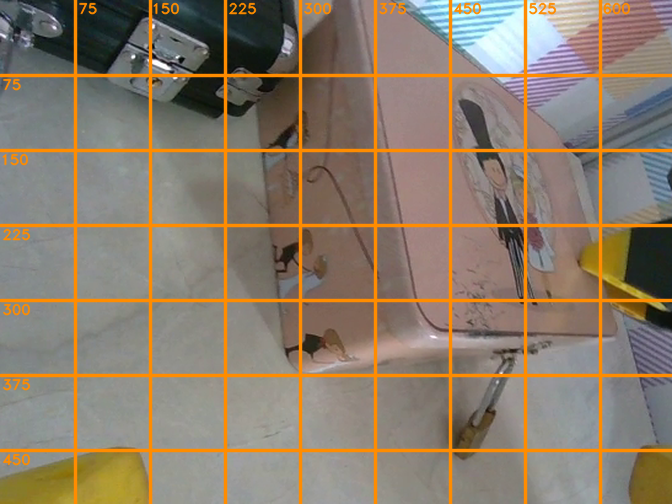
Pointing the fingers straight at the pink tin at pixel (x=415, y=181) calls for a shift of 13 millimetres right and 24 millimetres up.
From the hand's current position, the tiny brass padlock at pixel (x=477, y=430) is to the right.
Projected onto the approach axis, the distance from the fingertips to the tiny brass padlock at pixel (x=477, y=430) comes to 167 millimetres.
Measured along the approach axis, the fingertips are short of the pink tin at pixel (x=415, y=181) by 141 millimetres.
